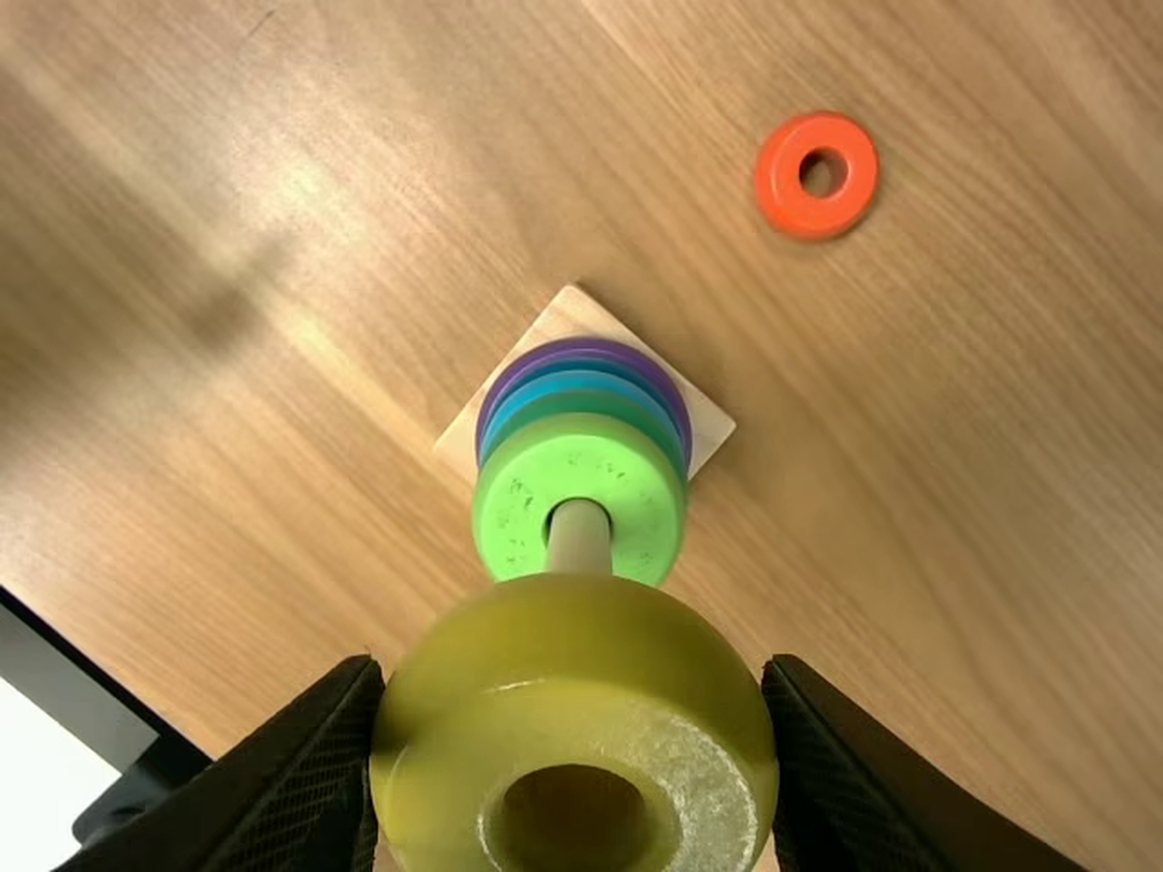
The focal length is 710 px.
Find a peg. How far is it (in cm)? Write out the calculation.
Pixel: (582, 540)
Edges: (549, 535), (611, 535)
Apparent size = 611 - 549 = 62 px
True size ≈ 1.4 cm
Depth = focal length × true size / apparent size = 710 × 1.4 / 62 = 16.0 cm
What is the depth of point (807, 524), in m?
0.296
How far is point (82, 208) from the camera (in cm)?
26.8
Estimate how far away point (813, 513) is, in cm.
29.4
